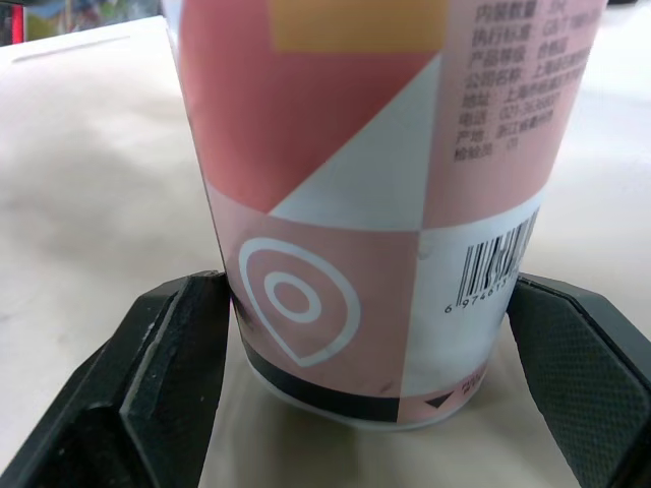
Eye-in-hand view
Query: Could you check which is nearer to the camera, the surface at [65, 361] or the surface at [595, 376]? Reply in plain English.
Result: It looks like the surface at [595, 376] is nearer.
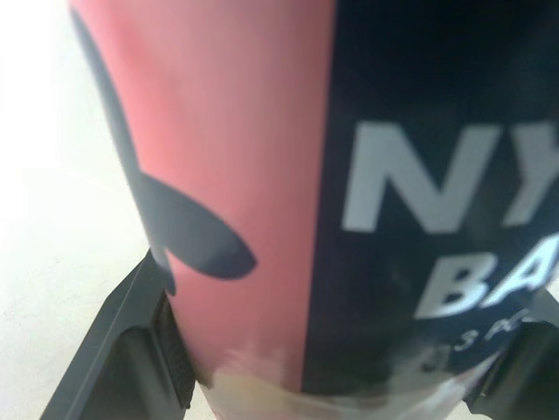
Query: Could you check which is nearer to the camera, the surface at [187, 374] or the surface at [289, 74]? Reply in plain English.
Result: It looks like the surface at [289, 74] is nearer.
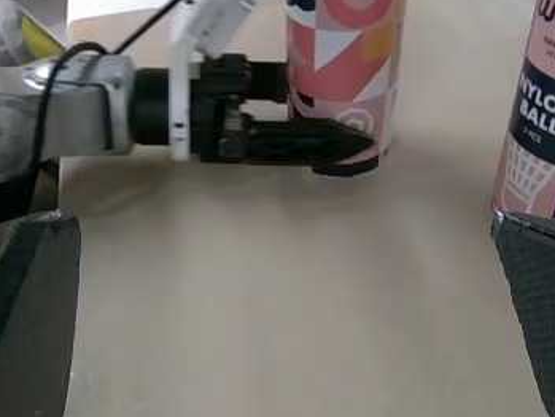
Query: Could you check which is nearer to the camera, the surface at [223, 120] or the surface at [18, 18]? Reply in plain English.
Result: It looks like the surface at [223, 120] is nearer.
